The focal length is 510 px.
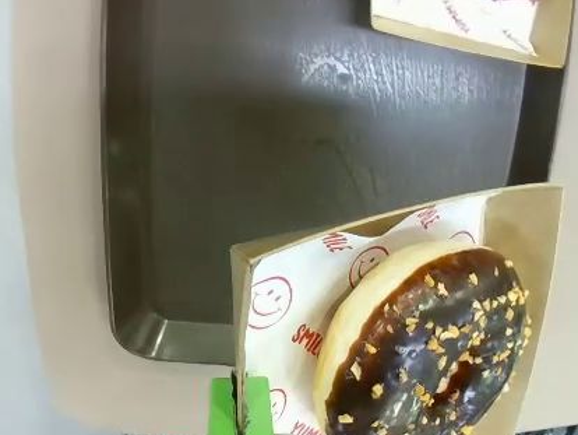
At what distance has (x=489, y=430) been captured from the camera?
202 millimetres

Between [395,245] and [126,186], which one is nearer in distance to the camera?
[395,245]

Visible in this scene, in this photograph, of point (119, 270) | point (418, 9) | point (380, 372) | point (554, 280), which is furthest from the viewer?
point (554, 280)

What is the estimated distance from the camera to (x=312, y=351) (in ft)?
0.54

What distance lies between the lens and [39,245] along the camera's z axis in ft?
1.07

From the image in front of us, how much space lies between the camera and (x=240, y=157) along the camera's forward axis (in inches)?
12.41

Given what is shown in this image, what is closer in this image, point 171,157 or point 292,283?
point 292,283

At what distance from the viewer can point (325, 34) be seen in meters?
0.29

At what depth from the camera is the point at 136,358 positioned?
36.3 cm

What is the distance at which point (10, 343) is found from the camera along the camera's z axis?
1339 millimetres

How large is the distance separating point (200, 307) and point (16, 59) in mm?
212

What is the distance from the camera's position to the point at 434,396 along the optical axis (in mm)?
162

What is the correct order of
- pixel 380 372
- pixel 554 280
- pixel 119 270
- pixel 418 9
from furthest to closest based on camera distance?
pixel 554 280
pixel 119 270
pixel 418 9
pixel 380 372

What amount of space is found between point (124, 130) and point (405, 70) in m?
0.18

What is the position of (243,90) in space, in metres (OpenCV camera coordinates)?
(-0.027, -0.078, 0.301)

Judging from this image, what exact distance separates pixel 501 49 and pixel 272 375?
9.34 inches

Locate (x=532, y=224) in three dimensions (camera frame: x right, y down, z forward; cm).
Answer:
(9.3, 0.2, 17.8)

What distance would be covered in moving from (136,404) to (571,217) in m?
0.38

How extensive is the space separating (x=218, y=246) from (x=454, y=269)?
20.6 cm

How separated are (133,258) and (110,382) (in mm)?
117

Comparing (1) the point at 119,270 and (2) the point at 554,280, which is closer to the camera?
(1) the point at 119,270

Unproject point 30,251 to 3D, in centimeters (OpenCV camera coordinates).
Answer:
(-18.5, 2.2, 32.9)

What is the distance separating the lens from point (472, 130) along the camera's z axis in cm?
32.0
